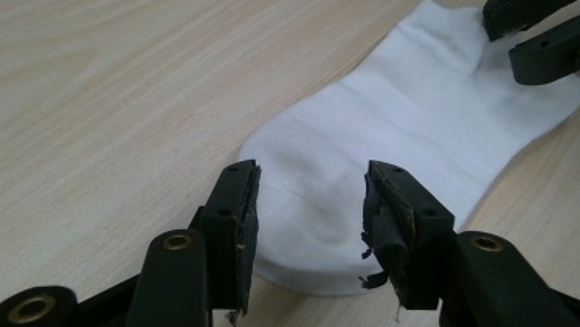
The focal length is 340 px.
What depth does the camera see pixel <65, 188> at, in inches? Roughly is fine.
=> 5
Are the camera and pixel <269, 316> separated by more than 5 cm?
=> yep
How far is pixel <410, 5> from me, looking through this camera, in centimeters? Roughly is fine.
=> 21
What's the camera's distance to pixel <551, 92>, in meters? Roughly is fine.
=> 0.18
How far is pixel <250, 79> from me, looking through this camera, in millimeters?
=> 164
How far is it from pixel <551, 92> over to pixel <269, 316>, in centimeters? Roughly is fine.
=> 18
